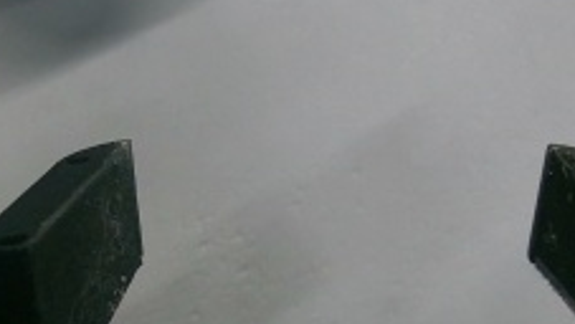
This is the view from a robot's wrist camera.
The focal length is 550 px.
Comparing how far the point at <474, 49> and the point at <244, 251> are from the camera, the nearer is the point at <244, 251>.
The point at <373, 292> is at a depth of 139 mm.
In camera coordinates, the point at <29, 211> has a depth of 79 mm.
